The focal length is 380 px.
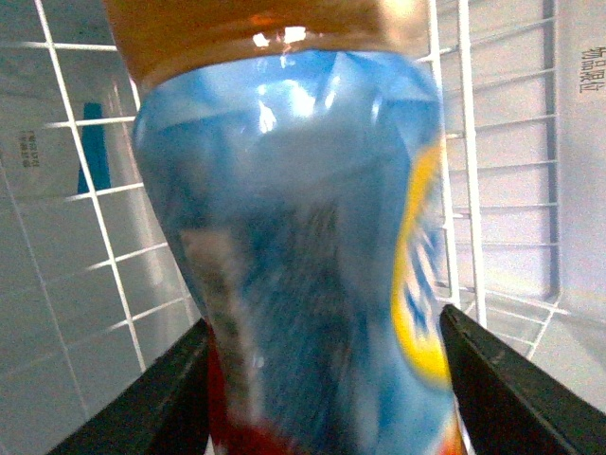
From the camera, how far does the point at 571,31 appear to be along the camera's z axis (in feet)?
0.932

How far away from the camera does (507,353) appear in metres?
0.077

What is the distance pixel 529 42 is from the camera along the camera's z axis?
0.999ft

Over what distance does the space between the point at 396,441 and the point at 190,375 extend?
0.044 m

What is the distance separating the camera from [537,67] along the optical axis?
305mm

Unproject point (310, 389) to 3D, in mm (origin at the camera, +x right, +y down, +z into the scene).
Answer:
(1, 30, 72)

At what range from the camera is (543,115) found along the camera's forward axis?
0.310 m

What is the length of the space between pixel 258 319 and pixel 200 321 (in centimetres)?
1.4

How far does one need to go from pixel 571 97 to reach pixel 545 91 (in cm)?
1.9

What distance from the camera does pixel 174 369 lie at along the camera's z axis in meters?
0.074

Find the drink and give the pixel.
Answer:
(294, 246)

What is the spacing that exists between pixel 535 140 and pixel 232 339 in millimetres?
338

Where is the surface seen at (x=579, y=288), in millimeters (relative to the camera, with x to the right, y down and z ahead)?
(241, 49, 325)

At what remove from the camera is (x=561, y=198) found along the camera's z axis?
31.9cm

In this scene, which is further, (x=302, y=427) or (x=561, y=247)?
(x=561, y=247)

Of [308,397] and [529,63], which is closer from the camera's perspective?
[308,397]

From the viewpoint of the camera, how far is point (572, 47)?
28.5 centimetres

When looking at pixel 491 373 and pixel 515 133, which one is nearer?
pixel 491 373
